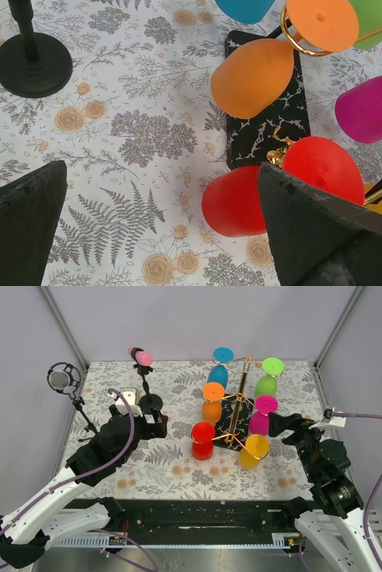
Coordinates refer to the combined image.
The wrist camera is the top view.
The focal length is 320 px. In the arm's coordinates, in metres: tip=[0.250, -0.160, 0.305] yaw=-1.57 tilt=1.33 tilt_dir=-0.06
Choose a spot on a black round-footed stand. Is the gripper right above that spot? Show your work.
Black round-footed stand: pixel (33, 67)
Where the gripper would land: (108, 238)
Gap right in the picture ≈ -0.128 m
Gap up in the picture ≈ 0.231 m
Picture right, in the arm's axes = (cos(yaw), sin(yaw)) = (cos(-1.57), sin(-1.57)) = (0.001, -1.000)
Picture up, in the arm's axes = (-sin(yaw), cos(yaw)) = (1.000, 0.001)
Move = gap right × picture right + gap up × picture up = -0.128 × (0.001, -1.000) + 0.231 × (1.000, 0.001) = (0.231, 0.128) m
Target = tip + move = (0.250, -0.160) + (0.231, 0.128) = (0.481, -0.032) m
Distance to move = √(0.231² + 0.128²) = 0.264 m
Lined up (within 0.02 m)? 0.264 ≥ 0.02, so no
